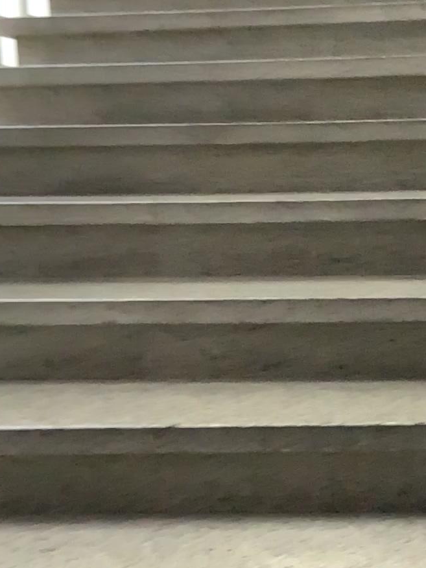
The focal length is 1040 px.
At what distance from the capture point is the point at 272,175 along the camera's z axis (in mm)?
2338

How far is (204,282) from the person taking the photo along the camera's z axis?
7.01 feet

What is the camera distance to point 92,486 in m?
1.67

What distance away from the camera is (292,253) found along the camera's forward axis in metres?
2.16

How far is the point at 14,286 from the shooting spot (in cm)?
210

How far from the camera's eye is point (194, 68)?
2918mm

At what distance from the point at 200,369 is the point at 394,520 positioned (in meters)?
0.50

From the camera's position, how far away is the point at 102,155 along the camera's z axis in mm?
2520

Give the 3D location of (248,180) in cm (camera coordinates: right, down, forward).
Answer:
(8, -23, 232)

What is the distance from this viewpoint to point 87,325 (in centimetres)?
193

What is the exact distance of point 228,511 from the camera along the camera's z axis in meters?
1.65

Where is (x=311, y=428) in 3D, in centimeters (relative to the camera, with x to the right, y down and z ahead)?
(16, 23, 163)

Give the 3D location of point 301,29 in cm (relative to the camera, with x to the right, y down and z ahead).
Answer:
(25, -72, 301)
